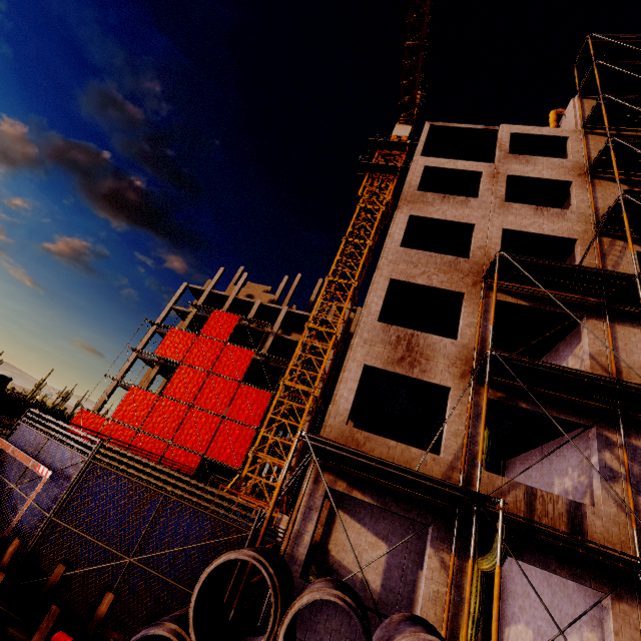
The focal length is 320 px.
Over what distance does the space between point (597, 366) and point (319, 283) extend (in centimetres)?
4581

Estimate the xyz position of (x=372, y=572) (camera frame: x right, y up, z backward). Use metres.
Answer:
(2.30, -11.24, -14.30)

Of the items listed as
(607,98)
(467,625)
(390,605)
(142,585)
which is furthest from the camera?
(607,98)

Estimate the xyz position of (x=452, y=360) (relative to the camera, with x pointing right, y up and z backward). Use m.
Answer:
(4.48, -1.34, -10.89)

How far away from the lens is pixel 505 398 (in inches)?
395

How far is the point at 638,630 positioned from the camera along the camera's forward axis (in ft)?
23.2

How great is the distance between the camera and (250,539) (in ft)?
19.1

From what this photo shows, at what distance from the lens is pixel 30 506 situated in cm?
688

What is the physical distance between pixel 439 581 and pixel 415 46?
150 ft

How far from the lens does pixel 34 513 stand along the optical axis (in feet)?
22.0

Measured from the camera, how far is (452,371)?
10680 mm

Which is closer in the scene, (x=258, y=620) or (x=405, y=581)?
(x=258, y=620)

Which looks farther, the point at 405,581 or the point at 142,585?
the point at 405,581

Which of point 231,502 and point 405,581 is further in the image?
point 231,502

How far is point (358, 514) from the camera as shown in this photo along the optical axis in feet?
51.0

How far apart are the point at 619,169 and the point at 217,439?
3510 centimetres

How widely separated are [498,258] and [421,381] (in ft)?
16.0

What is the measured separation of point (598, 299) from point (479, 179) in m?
8.85

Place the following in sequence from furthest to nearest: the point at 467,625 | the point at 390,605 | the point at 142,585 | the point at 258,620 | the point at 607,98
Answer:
the point at 607,98, the point at 390,605, the point at 258,620, the point at 467,625, the point at 142,585

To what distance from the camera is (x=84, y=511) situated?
21.0 ft

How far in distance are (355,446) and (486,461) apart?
12.3ft

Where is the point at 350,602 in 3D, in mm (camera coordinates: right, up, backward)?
(390, -3725, -4234)

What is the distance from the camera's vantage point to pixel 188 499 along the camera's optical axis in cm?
1917
